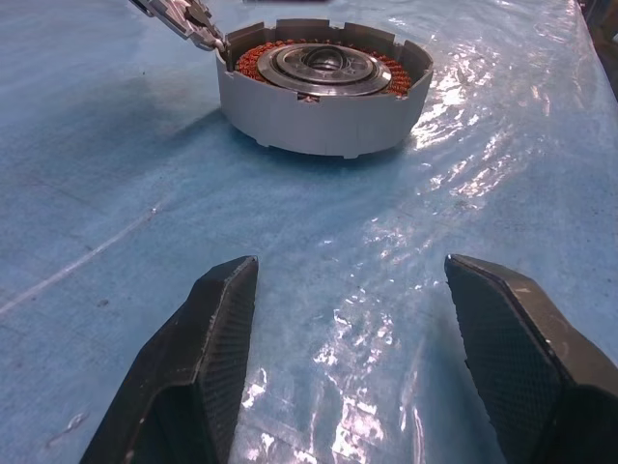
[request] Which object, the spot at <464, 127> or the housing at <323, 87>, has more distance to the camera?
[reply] The spot at <464, 127>
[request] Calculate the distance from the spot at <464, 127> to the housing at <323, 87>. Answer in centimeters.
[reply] 8.5 cm
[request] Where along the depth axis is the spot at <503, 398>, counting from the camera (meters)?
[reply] 0.079 m
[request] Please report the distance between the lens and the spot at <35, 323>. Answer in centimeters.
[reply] 9.6 cm
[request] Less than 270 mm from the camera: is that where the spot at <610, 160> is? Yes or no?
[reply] Yes
